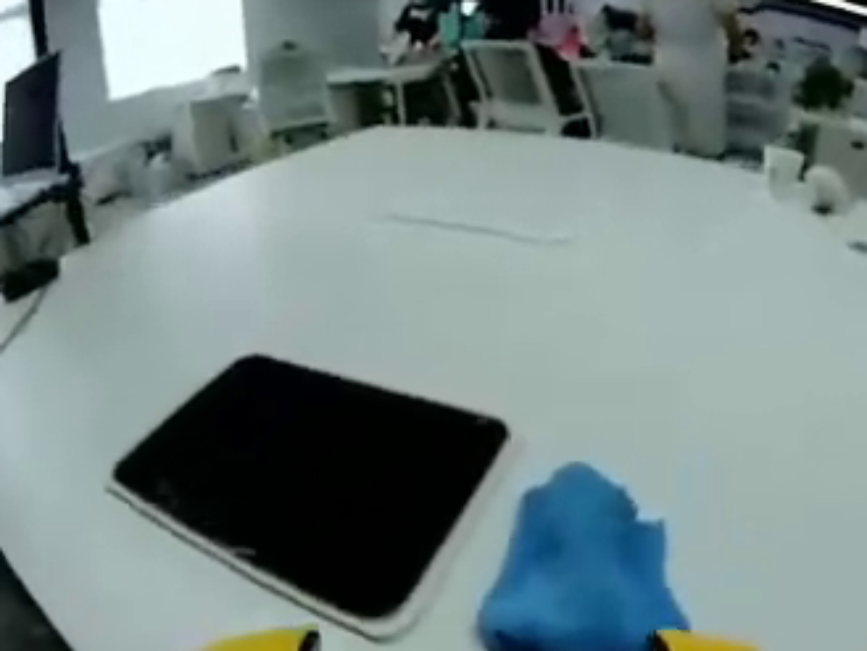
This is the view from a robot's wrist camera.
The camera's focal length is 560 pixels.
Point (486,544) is 0.0 in above the table.
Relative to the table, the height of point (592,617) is 0.9 in.
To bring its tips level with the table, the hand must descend 4.0 in.
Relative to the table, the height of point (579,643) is 0.7 in.
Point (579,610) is 0.9 in above the table.
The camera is 8.8 in above the table.
